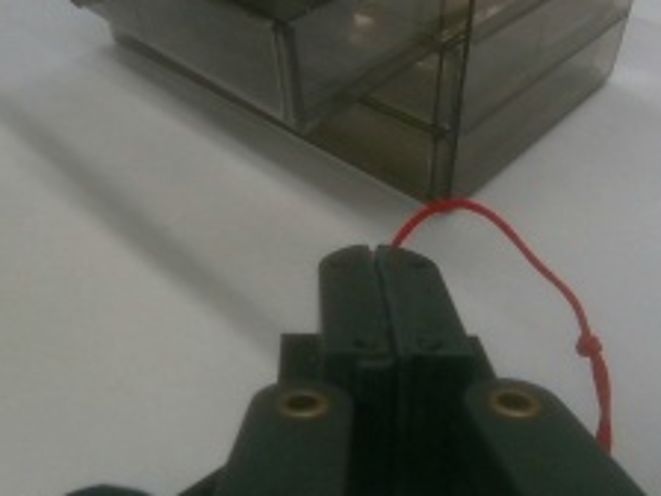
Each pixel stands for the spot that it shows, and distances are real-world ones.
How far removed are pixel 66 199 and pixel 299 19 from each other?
160 millimetres

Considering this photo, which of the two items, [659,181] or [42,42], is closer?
[659,181]

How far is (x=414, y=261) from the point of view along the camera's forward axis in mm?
112

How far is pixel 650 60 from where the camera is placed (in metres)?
0.331

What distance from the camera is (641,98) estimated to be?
0.306 metres

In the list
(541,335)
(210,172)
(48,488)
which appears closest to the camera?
(48,488)

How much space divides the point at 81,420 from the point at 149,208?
0.099 m

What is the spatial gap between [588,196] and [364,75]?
122 mm

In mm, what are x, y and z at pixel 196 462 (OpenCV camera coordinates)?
(-39, 62, 183)

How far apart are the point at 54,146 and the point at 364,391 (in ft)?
0.871

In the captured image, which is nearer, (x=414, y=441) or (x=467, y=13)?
(x=414, y=441)

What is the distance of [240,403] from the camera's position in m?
0.197

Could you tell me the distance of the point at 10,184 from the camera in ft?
0.916

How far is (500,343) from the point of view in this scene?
0.209 m

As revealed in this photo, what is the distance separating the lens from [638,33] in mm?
351

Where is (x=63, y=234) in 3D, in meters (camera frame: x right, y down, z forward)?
(-0.107, -0.005, 0.255)

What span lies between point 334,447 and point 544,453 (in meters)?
0.020

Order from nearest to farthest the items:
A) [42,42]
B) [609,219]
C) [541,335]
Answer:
1. [541,335]
2. [609,219]
3. [42,42]

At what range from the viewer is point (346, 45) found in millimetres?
173

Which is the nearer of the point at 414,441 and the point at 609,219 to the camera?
the point at 414,441

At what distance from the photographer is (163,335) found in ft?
0.711

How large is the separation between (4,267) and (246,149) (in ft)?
0.369

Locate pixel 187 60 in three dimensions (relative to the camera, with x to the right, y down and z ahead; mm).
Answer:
(-45, -59, 202)
